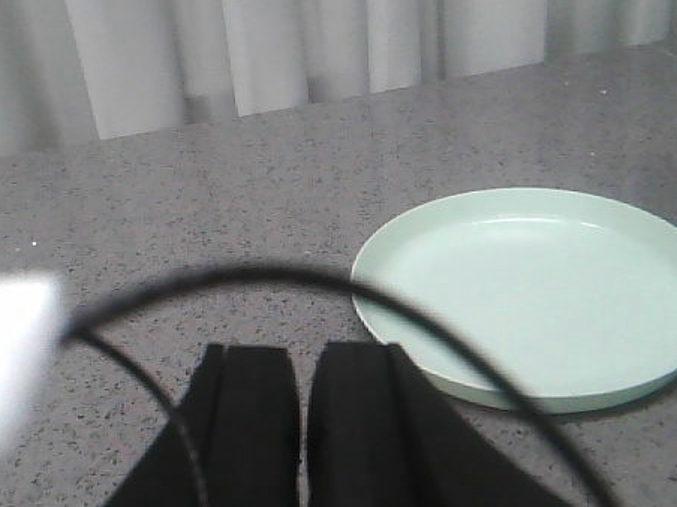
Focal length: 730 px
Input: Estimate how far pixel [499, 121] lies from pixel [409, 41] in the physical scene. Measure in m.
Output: 0.138 metres
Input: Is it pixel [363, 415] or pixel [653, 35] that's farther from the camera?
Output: pixel [653, 35]
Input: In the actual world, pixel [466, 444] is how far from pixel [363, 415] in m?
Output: 0.017 metres
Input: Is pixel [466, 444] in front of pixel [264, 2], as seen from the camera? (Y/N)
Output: Y
